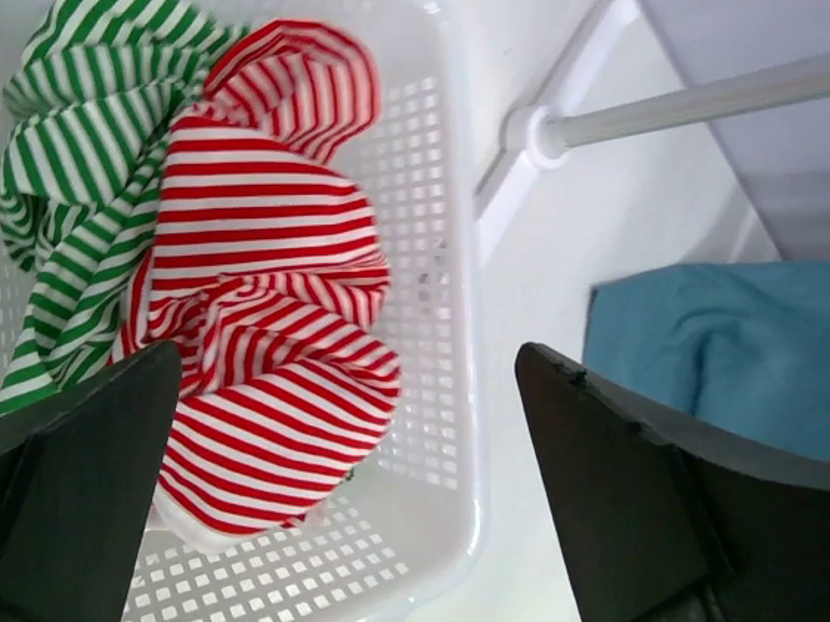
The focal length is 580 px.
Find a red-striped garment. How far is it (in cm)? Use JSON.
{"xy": [263, 275], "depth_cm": 28.1}
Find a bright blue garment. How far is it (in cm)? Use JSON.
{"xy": [719, 342], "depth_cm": 57.1}
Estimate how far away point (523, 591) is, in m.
0.50
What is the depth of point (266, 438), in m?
0.27
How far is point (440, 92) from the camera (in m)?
0.33
